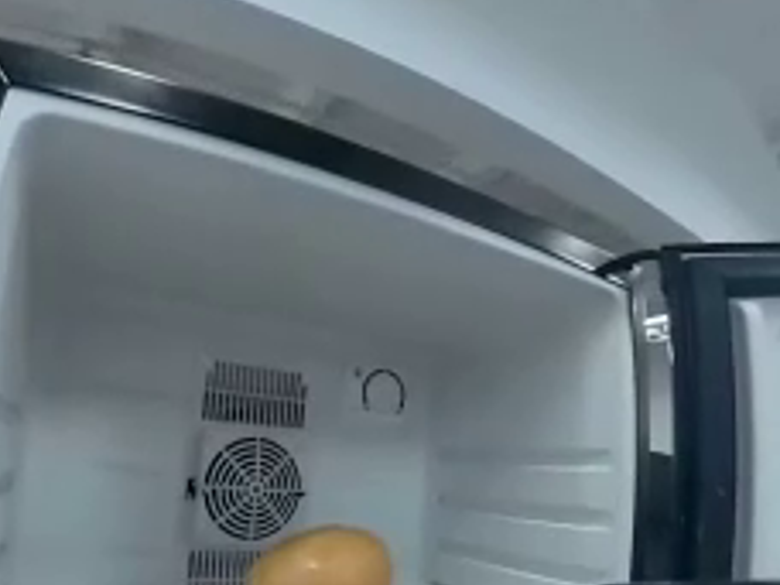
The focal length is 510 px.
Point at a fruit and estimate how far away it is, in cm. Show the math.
Position in the image: (316, 573)
Edge pixels: (251, 571), (391, 571)
Size in the image = 391 − 251 = 140 px
True size ≈ 8.1 cm
Distance = focal length × true size ÷ size in the image = 510 × 8.1 ÷ 140 = 29.5 cm
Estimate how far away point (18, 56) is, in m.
0.174
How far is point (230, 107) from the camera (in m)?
0.213
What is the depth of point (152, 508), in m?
0.374
